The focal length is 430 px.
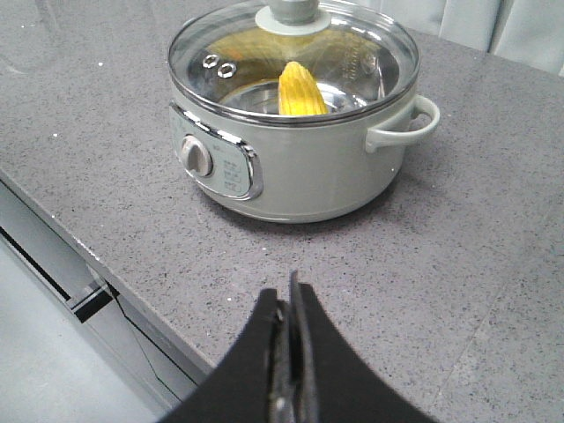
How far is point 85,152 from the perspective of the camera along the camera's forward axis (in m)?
0.53

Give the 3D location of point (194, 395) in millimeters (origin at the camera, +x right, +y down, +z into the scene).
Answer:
(-13, 30, 68)

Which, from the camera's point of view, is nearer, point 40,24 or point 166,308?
point 166,308

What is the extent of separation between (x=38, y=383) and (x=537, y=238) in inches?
48.26

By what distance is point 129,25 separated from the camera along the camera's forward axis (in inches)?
30.43

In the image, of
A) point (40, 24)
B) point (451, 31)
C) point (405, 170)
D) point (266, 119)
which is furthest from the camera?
point (40, 24)

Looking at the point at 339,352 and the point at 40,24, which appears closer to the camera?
the point at 339,352

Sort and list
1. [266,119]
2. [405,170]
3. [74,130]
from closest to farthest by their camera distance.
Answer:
1. [266,119]
2. [405,170]
3. [74,130]

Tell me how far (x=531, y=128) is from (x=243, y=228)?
1.292ft

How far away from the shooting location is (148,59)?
0.69 m

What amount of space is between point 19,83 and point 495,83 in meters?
0.69

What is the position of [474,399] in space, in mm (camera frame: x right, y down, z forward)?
(144, 147, 324)

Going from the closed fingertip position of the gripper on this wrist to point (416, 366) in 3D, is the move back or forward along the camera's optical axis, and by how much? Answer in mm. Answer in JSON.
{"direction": "forward", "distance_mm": 226}

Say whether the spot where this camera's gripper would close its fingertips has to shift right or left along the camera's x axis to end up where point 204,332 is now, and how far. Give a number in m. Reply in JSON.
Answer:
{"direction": "left", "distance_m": 0.066}

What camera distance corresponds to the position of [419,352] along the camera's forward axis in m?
0.35

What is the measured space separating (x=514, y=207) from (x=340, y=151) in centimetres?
22.5

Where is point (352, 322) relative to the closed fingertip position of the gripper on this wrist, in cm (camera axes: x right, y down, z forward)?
(5.9, 7.0, 25.2)

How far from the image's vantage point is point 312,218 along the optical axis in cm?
41.2

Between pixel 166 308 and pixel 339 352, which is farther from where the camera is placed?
pixel 166 308

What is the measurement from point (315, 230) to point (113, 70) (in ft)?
1.43

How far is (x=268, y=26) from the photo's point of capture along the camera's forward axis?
38.9cm

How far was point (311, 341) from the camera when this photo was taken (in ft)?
0.28

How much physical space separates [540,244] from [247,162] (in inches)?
11.73

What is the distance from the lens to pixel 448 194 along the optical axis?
0.47 meters

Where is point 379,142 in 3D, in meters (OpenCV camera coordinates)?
(0.082, -0.049, 0.358)

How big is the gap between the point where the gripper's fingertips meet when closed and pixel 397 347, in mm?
268

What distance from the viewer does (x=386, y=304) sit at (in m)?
0.38
